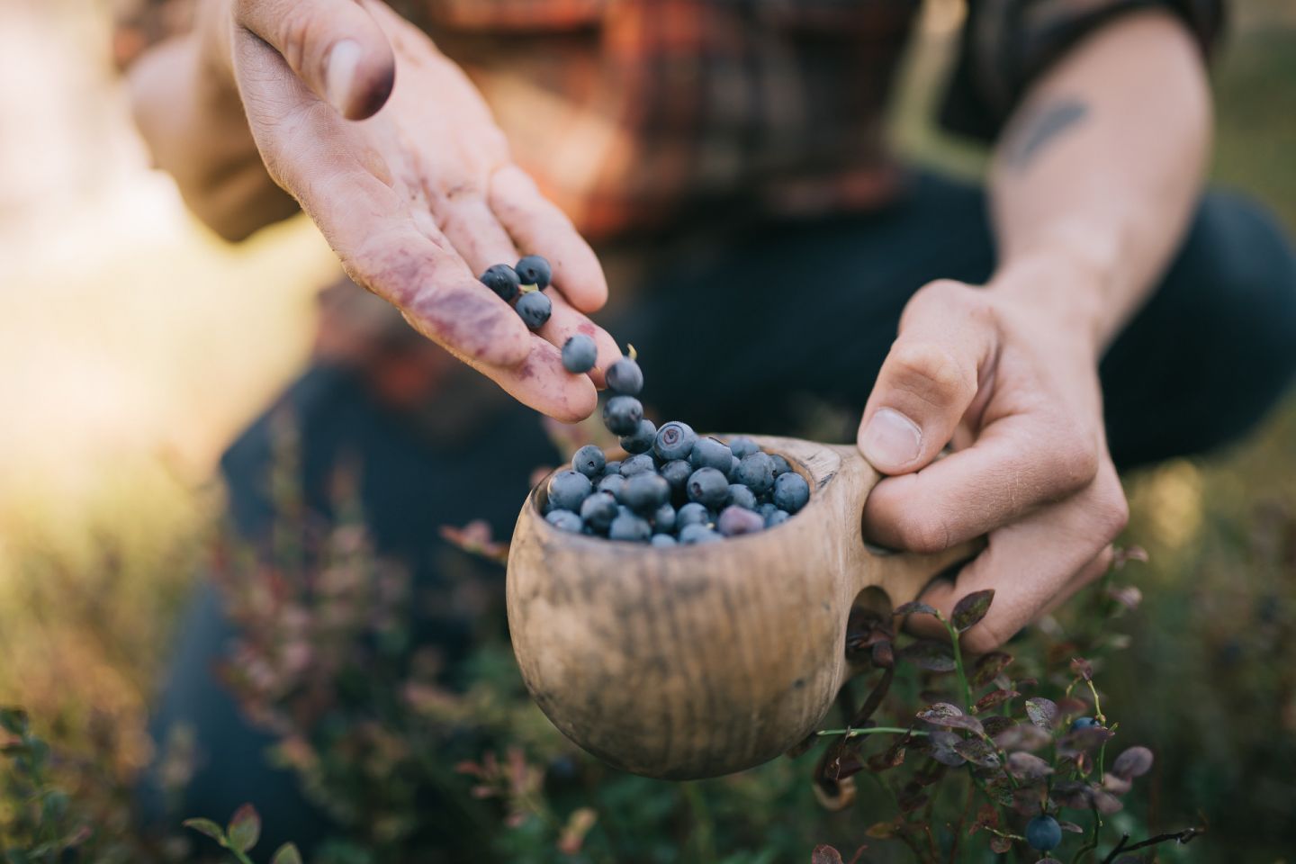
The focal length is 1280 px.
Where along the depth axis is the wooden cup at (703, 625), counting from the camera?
31.7 centimeters
